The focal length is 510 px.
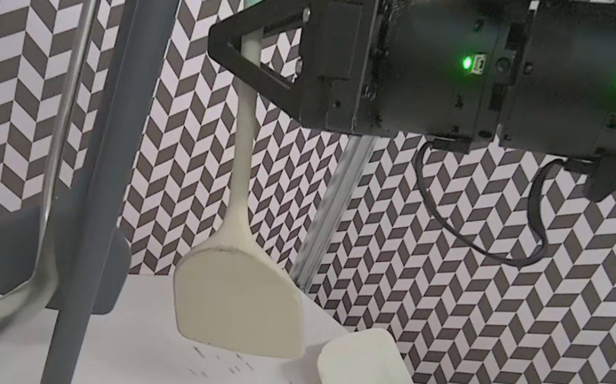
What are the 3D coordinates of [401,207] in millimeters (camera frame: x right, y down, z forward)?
(144, 32, 857)

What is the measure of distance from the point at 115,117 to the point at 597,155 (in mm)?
210

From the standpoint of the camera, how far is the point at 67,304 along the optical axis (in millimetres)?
264

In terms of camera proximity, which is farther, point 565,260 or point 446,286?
point 446,286

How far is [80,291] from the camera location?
0.861 feet

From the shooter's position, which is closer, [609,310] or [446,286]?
[609,310]

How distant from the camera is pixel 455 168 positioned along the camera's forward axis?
0.814 metres

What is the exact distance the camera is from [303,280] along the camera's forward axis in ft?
3.036

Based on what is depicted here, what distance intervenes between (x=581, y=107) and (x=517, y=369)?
561 mm

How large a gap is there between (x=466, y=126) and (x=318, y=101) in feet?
0.218

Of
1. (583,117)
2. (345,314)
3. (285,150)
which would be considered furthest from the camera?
(345,314)

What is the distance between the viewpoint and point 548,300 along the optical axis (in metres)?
0.699

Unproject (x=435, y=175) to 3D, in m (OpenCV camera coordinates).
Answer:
(0.186, -0.014, 0.832)

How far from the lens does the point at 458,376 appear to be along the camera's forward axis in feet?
2.461

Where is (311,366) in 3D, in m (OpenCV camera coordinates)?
(0.006, 0.211, 0.635)

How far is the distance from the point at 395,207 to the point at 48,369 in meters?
0.661

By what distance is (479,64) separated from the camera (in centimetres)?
24.4

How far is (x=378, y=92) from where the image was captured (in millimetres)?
264

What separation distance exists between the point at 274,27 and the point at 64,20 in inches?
12.24

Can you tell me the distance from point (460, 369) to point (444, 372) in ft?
0.078

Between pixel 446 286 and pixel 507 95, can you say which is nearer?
pixel 507 95

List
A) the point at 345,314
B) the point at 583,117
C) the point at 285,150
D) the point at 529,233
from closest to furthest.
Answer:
the point at 583,117 → the point at 529,233 → the point at 285,150 → the point at 345,314

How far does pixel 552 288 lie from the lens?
69.9cm
